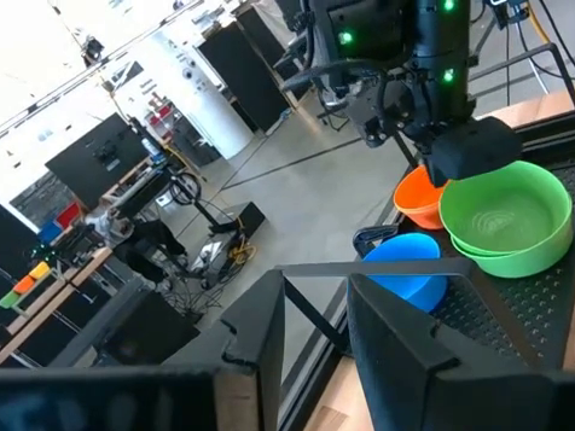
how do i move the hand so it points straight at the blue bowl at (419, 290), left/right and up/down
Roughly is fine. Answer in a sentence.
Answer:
The gripper is lined up with the blue bowl at (419, 290) once it moves 0.14 m right and 0.16 m down.
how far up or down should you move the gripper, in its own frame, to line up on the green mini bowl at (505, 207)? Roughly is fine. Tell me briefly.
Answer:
Go 0.09 m down.
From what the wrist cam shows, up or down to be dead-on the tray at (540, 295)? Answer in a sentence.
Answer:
From the wrist cam's viewpoint, getting the tool on the tray at (540, 295) means going down.
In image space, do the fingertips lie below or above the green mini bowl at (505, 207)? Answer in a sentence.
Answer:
The fingertips appear below the green mini bowl at (505, 207) in the frame.
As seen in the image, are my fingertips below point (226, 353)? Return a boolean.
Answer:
False.
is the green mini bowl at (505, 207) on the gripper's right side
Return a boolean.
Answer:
true
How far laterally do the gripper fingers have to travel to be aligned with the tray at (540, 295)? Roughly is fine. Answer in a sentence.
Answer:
The TCP must translate sideways to align with the tray at (540, 295), by 0.24 m right.
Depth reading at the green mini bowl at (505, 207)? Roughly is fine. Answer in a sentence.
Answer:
The range from the camera to the green mini bowl at (505, 207) is 0.46 m.
